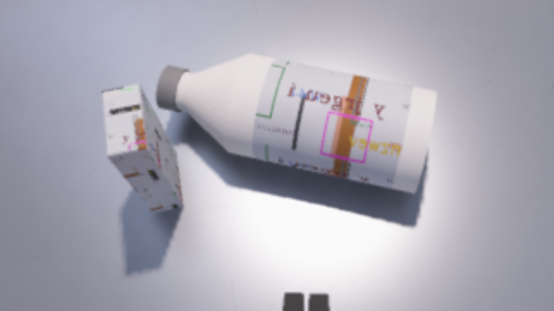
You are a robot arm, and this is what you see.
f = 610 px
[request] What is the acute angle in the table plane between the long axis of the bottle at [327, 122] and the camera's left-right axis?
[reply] 15°
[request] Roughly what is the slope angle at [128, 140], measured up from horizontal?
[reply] 0°
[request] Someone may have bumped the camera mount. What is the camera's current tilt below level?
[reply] 68°
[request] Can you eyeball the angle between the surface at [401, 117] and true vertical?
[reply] 85°
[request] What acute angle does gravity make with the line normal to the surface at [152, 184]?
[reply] 90°
